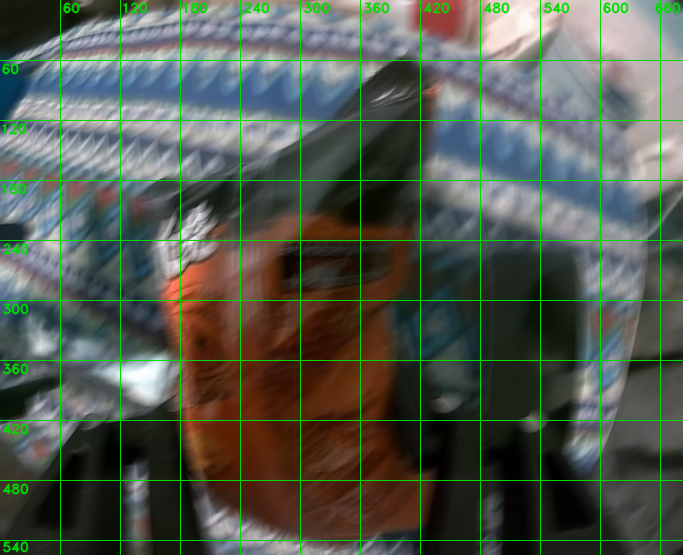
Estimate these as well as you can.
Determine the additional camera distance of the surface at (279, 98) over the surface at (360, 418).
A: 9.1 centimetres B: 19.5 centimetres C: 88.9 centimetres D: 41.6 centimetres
A: 9.1 centimetres

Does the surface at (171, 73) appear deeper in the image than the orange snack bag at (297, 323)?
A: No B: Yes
B: Yes

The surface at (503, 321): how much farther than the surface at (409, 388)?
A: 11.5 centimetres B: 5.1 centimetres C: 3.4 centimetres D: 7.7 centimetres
D: 7.7 centimetres

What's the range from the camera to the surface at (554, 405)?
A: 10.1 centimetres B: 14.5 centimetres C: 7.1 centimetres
B: 14.5 centimetres

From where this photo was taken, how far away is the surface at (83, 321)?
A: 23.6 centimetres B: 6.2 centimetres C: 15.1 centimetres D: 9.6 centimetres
C: 15.1 centimetres

